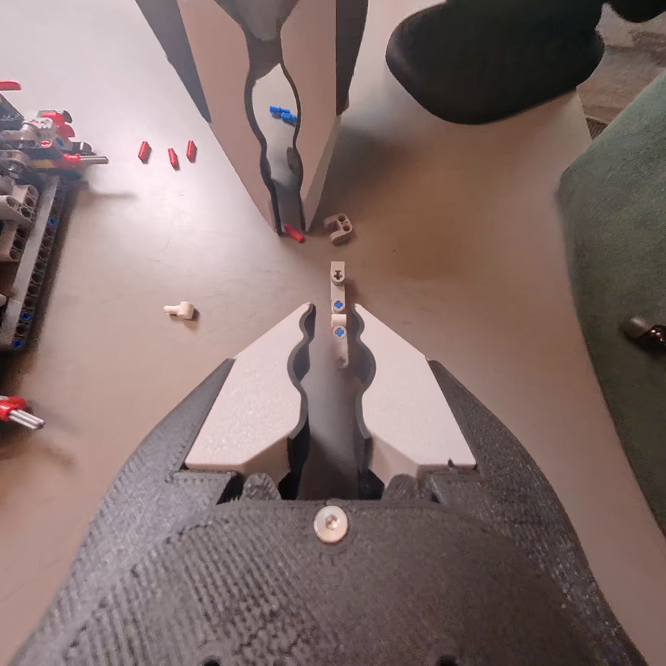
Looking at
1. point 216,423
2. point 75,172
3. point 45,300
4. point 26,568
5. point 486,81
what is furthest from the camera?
point 486,81

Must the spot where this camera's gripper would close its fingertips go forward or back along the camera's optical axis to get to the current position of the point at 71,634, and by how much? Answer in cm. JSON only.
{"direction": "back", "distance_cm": 11.3}

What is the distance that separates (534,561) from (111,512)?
0.260 ft

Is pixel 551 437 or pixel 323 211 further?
pixel 323 211

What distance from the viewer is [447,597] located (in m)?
0.04

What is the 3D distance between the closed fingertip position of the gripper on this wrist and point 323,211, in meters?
0.08

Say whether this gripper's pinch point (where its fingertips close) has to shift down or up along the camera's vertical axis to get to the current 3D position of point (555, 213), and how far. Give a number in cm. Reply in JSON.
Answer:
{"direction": "up", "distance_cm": 7.2}

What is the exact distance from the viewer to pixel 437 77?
0.22 meters

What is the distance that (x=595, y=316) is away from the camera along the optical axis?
0.17m

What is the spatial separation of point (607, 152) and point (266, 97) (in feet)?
0.80

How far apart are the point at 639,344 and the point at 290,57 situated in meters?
0.23

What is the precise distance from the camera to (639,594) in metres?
0.13

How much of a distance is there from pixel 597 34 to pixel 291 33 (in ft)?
0.98

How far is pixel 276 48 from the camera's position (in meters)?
0.14

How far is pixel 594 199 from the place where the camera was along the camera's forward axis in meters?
0.18

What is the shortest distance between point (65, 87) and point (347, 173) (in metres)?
0.24

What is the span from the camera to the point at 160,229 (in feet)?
0.61

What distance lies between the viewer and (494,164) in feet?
0.71

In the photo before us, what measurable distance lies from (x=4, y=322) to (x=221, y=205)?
136mm

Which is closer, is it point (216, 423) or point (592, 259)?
point (216, 423)

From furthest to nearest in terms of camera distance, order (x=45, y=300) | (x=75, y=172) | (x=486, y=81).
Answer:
(x=486, y=81), (x=75, y=172), (x=45, y=300)

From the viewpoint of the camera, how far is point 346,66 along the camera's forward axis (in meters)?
0.13

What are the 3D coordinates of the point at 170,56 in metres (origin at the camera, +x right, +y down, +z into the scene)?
(-0.071, -0.122, 0.123)

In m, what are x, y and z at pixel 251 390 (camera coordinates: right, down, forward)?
(-0.024, 0.017, 0.083)

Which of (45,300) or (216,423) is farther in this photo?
(45,300)

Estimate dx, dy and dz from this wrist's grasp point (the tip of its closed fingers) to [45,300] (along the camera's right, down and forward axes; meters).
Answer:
(-0.171, -0.005, 0.014)

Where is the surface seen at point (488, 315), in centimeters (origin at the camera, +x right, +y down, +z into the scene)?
(9.7, -1.1, 17.5)
